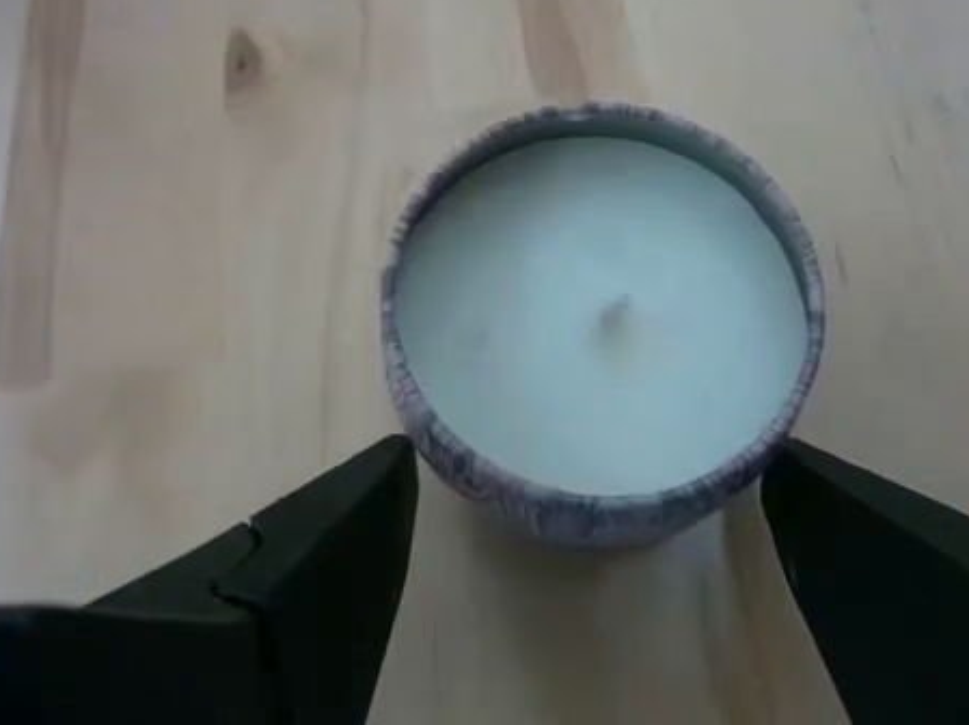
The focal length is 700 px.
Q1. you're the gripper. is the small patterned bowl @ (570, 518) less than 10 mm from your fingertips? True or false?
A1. false

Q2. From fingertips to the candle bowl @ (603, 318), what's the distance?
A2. 2.6 cm

